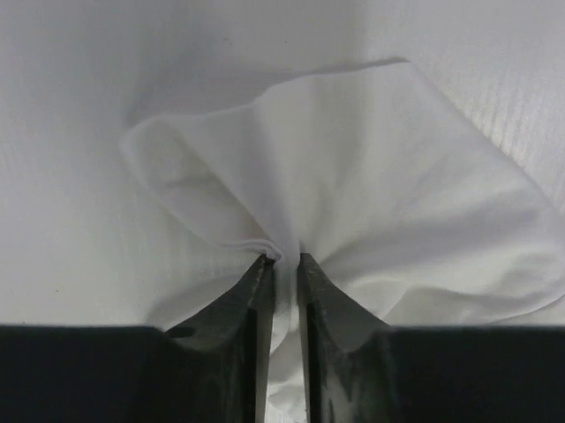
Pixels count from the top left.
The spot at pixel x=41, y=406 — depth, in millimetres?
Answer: It's 30 mm away.
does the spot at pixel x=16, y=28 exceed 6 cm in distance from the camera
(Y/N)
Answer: Y
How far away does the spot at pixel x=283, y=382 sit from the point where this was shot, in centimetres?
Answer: 16.5 cm or so.
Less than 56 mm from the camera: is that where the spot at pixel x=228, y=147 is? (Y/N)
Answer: N
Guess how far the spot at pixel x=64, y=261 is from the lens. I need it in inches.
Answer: 6.3 in.
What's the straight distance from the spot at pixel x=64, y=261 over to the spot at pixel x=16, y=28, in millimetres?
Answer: The distance is about 88 mm.
